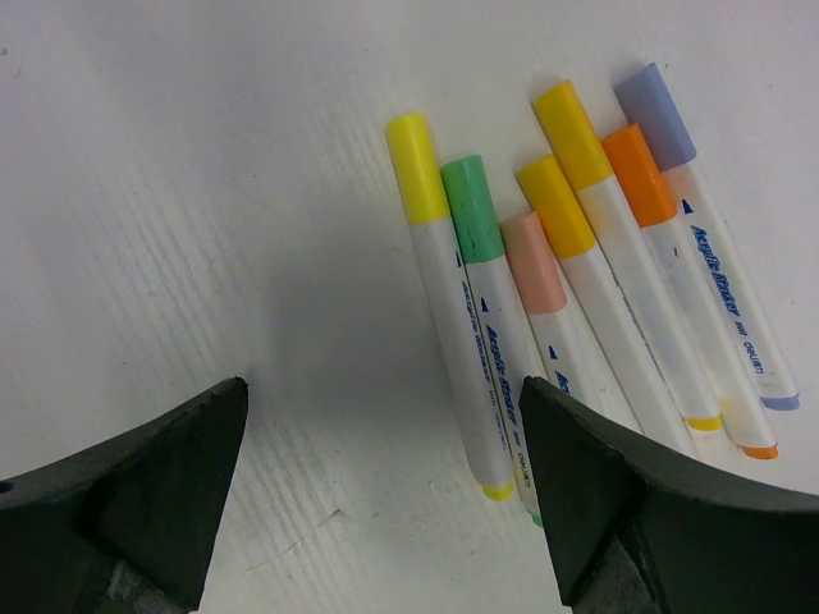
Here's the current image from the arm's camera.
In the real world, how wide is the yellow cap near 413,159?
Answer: ~12 mm
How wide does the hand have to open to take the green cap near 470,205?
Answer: ~12 mm
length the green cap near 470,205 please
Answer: ~31 mm
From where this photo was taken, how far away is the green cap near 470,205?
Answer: ~148 mm
